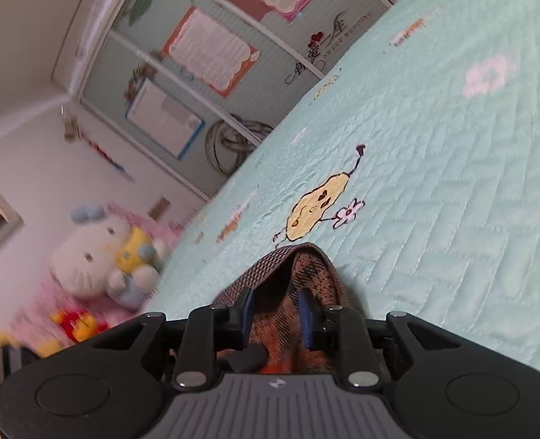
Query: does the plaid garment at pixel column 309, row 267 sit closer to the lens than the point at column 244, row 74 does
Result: Yes.
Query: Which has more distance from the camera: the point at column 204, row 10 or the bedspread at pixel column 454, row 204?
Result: point at column 204, row 10
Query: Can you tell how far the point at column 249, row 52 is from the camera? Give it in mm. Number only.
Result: 1702
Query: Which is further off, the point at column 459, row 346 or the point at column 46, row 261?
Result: point at column 46, row 261
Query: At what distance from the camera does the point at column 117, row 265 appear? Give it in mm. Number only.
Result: 1162
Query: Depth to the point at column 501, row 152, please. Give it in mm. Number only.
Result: 113
